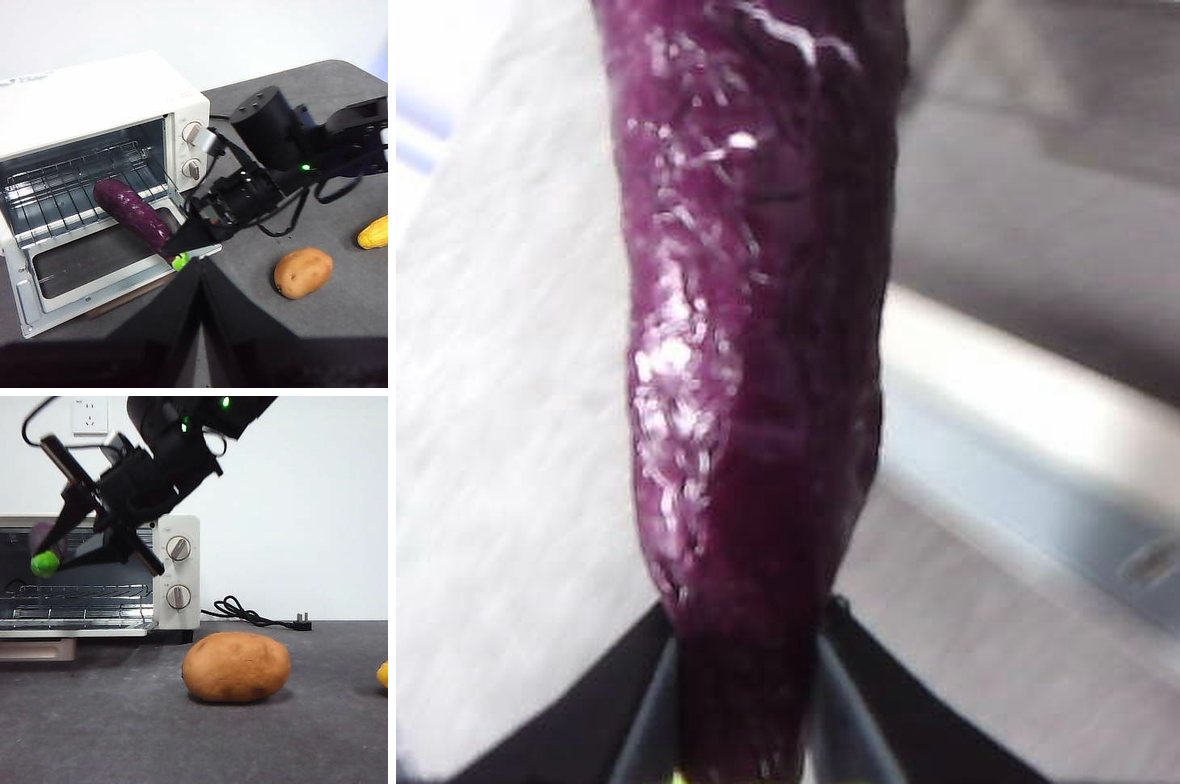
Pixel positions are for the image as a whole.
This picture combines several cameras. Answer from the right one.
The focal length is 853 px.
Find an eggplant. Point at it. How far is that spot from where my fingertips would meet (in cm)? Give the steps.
Where the fingertips would meet: pixel (747, 617), depth ≈ 13.4 cm
Eggplant: pixel (752, 381), depth ≈ 9.8 cm
Ahead = object depth - fingertip depth = 9.8 - 13.4 = -3.6 cm
Right of the fingertips ≈ 0.0 cm
Down from the fingertips ≈ -3.4 cm
Total distance = √(ahead² + right² + down²) = √((-3.6)² + 0.0² + (-3.4)²) = 5.0 cm
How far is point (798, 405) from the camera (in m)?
0.100
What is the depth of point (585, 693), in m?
0.097
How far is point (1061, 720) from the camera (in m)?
0.216
